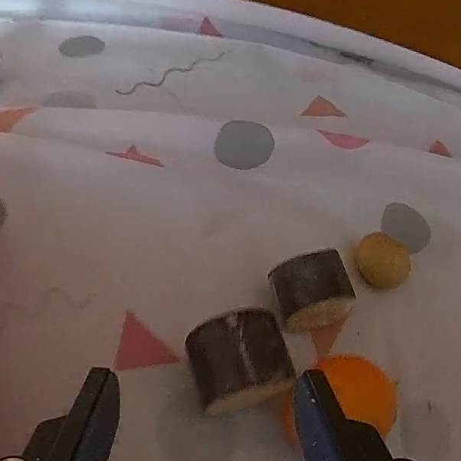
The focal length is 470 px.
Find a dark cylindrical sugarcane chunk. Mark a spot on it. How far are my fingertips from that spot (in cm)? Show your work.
Where the fingertips would meet: pixel (203, 377), depth ≈ 13.1 cm
Dark cylindrical sugarcane chunk: pixel (236, 352), depth ≈ 14.8 cm
Forward = object depth − fingertip depth = 14.8 − 13.1 = 1.7 cm
Right of the fingertips ≈ 1.0 cm
Down from the fingertips ≈ -0.4 cm
Distance = √(forward² + right² + down²) = √(1.7² + 1.0² + (-0.4)²) = 2.0 cm
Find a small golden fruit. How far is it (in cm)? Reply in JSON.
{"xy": [384, 262], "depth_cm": 20.9}
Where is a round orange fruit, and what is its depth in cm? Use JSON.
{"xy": [362, 390], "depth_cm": 14.9}
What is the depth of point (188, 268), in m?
0.198
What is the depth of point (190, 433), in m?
0.158
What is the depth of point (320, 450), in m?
0.091
